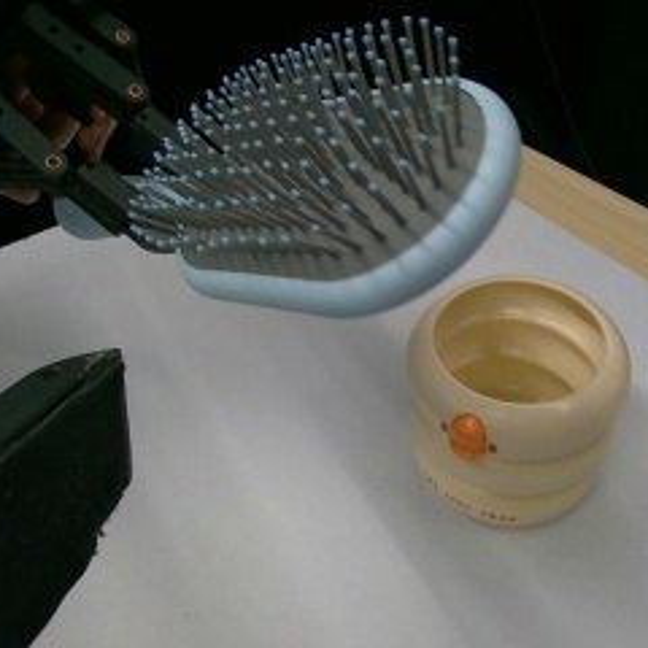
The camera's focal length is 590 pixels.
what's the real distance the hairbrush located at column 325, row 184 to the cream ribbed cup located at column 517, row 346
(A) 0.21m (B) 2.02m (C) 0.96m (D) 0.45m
(A)

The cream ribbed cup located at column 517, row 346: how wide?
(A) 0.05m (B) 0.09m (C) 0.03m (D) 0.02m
(B)

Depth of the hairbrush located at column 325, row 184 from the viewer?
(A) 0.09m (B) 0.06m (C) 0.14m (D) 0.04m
(C)

